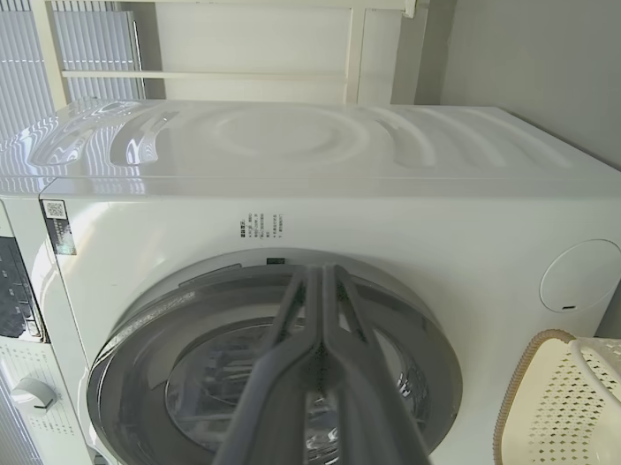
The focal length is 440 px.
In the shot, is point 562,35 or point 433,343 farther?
point 562,35

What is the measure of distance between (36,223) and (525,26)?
0.793 m

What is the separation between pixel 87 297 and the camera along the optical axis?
46.3 cm

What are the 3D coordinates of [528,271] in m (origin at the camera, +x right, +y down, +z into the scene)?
(0.243, 0.043, 0.490)

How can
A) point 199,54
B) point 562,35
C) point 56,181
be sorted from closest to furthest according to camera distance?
point 56,181, point 562,35, point 199,54

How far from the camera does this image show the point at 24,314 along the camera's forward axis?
0.456 metres

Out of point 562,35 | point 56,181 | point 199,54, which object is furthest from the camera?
point 199,54

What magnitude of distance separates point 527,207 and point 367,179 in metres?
0.166

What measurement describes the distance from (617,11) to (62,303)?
2.440 feet

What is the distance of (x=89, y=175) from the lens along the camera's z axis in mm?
424

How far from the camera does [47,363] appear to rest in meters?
0.493

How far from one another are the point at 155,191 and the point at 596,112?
56.7cm

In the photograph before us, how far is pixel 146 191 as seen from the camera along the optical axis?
0.414 m

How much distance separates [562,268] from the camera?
0.492 metres

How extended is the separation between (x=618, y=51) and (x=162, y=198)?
575mm

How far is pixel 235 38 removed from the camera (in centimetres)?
102.9

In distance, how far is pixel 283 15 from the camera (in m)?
1.009

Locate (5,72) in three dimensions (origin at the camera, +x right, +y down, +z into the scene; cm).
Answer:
(-83.0, -43.5, 113.1)

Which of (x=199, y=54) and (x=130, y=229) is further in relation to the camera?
(x=199, y=54)

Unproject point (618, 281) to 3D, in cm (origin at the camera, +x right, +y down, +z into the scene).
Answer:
(35.8, 5.6, 50.8)

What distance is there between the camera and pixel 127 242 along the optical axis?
16.97 inches

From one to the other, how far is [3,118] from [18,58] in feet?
0.600

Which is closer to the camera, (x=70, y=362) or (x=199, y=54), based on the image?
(x=70, y=362)
